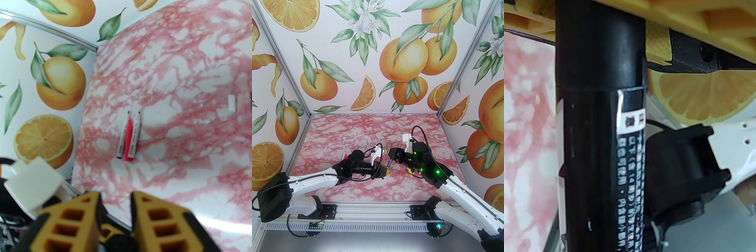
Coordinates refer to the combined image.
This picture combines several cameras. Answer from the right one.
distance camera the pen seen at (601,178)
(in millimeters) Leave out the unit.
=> 57
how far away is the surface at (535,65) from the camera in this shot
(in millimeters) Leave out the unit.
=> 448
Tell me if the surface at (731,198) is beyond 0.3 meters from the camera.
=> yes
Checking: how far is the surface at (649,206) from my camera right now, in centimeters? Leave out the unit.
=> 33.8
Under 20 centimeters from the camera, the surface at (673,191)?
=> no
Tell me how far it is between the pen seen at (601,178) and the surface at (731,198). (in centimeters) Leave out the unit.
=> 76.0
